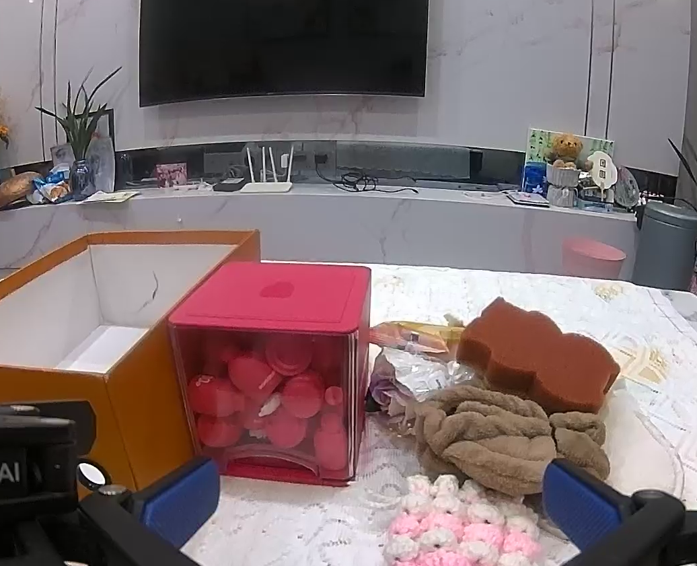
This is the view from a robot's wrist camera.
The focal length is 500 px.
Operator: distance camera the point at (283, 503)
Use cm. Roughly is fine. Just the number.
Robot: 30
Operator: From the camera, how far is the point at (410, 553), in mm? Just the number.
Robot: 226
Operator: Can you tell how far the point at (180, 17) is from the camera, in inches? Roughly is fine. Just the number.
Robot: 69
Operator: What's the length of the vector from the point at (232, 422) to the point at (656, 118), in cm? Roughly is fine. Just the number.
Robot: 216
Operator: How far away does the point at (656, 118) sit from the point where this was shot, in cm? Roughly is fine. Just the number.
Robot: 177
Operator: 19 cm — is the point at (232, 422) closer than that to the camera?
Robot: no
